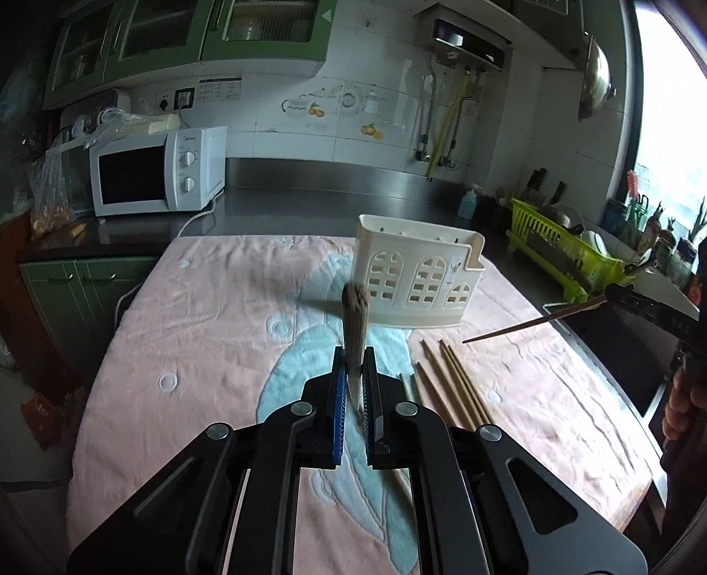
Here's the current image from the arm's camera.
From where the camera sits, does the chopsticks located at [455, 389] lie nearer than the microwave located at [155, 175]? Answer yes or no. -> yes
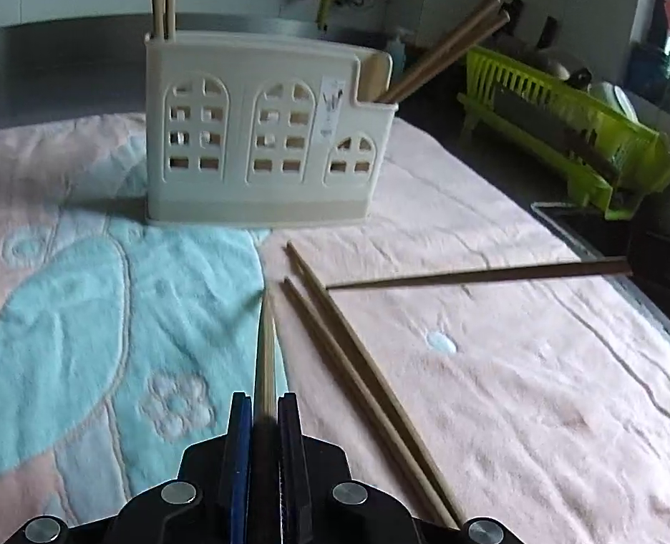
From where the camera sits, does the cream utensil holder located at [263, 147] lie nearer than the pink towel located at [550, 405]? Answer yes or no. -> no
